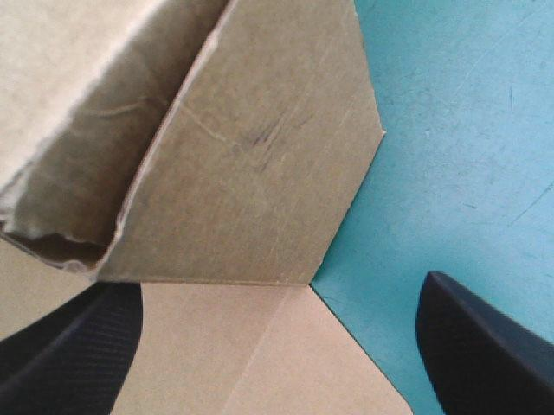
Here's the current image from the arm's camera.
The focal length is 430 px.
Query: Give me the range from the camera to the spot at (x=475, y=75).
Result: 24.3 centimeters
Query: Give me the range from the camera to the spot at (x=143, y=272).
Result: 10.0 centimeters
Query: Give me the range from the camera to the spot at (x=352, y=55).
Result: 14.7 centimeters
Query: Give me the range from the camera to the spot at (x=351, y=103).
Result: 16.9 centimeters
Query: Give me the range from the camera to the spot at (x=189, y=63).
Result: 8.7 centimeters
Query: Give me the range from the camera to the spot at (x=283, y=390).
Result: 25.4 centimeters
